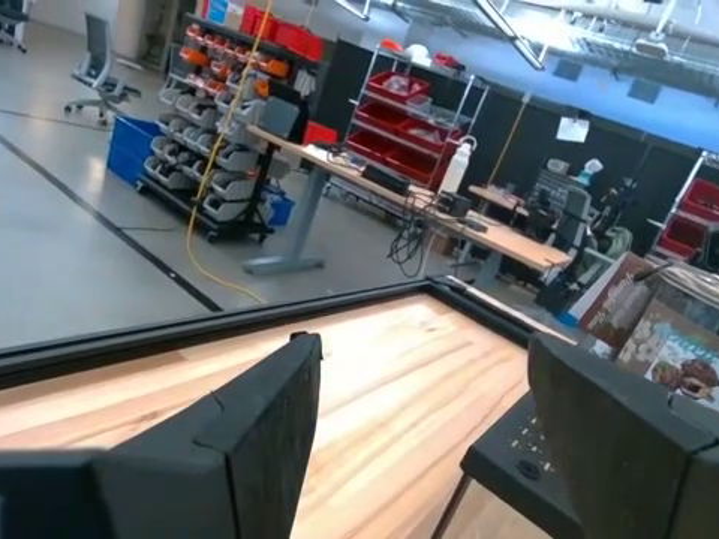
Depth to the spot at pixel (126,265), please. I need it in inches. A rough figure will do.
About 97 in

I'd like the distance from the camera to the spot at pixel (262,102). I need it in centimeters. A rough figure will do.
About 288 cm

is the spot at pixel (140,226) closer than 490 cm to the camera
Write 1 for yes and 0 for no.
1

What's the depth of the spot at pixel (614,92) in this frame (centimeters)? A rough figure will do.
About 453 cm

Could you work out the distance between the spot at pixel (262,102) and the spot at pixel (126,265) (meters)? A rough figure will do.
About 1.20 m

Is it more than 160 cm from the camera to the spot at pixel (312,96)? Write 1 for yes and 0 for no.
1

